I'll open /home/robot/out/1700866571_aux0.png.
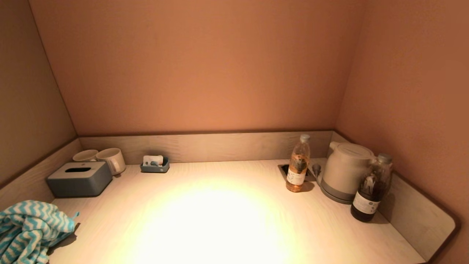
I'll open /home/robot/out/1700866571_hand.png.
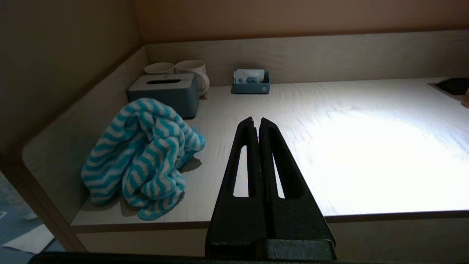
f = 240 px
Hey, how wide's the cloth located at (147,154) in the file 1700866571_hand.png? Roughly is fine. That'd be about 0.14 m.
